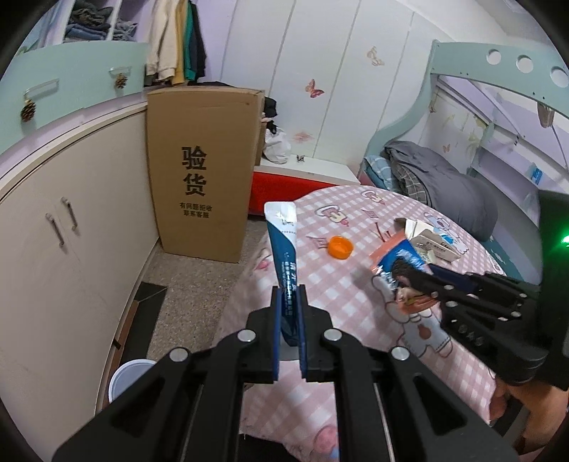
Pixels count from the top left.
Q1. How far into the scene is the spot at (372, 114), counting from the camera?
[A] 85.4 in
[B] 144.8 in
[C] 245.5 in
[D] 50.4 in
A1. D

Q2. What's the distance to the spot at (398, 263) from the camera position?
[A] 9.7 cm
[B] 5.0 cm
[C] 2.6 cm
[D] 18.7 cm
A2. D

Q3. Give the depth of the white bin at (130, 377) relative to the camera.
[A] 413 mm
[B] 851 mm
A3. A

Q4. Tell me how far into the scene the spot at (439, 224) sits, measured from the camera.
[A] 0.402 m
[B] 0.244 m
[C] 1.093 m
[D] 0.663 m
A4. A

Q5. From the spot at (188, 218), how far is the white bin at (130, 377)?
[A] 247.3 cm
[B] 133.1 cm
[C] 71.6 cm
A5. C

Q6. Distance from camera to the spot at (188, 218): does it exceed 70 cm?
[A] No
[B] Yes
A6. B

